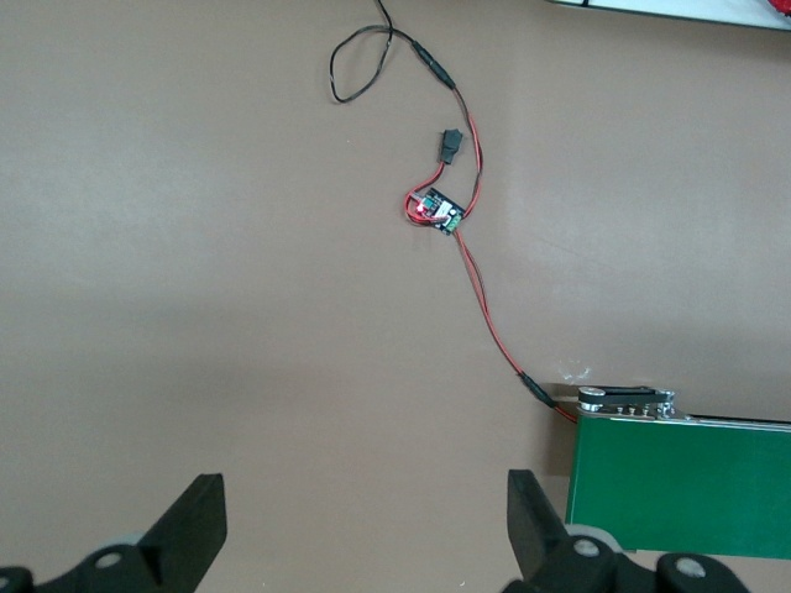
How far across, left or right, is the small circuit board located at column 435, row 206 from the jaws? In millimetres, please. 51 mm right
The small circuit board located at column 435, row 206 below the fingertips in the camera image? no
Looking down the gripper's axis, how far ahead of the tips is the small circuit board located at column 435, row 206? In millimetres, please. 401 mm
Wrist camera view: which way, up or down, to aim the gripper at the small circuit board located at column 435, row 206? up
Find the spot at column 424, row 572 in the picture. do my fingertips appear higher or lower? higher
